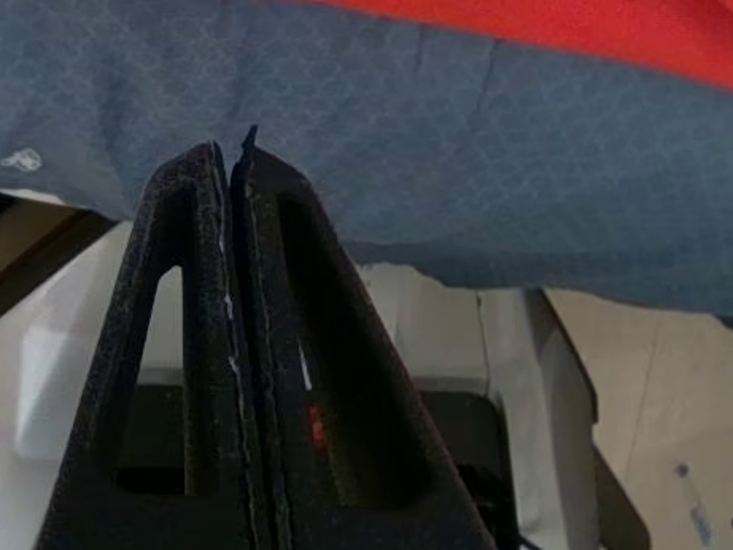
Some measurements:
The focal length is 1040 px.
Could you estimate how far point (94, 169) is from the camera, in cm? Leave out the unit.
28.1
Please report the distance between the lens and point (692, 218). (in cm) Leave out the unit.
33.2
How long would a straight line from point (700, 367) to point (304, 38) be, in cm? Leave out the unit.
95.9
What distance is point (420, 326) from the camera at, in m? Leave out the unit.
0.649
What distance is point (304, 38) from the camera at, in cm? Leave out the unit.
24.0
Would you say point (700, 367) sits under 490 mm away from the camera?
no
